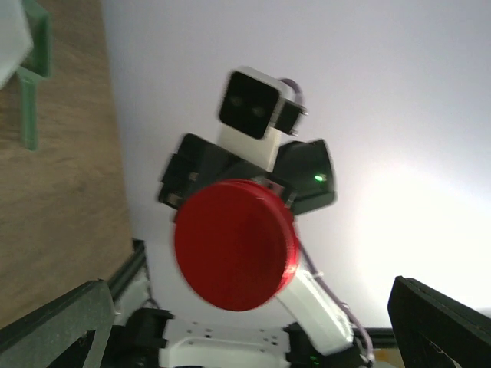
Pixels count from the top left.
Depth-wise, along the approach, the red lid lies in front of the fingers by 4 centimeters.
